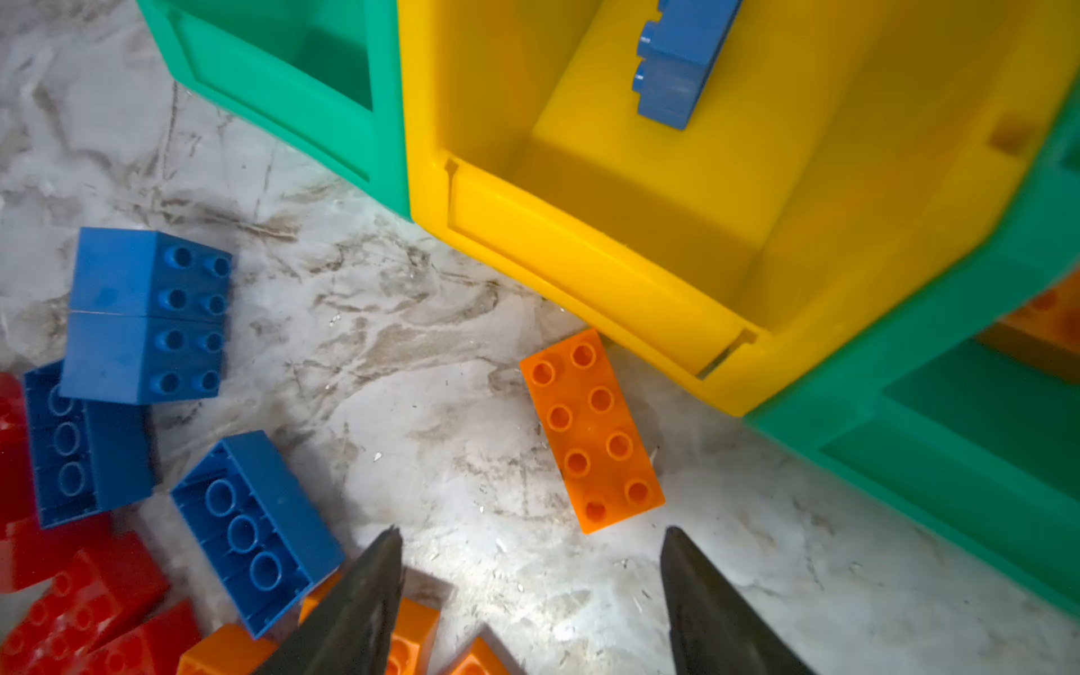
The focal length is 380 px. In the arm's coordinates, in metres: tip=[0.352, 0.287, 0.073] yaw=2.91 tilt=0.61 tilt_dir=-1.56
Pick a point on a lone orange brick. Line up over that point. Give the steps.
Lone orange brick: at (591, 430)
Going straight down, the gripper lands at: (556, 491)
Offset right in the image ~ 0.014 m
Offset up in the image ~ 0.024 m
Image right, in the arm's axes = (cos(yaw), sin(yaw)) = (cos(2.91), sin(2.91)) = (-0.973, 0.230)
Image up, in the arm's axes = (-sin(yaw), cos(yaw)) = (-0.230, -0.973)
Move = offset right * image right + offset up * image up = 0.014 * (-0.973, 0.230) + 0.024 * (-0.230, -0.973) = (-0.019, -0.020) m
Goal = tip + move = (0.352, 0.287) + (-0.019, -0.020) = (0.333, 0.267) m
Distance to move = sqrt((-0.019)**2 + (-0.020)**2) = 0.028 m
Already lined up (within 0.02 m)? 0.028 >= 0.02, so no
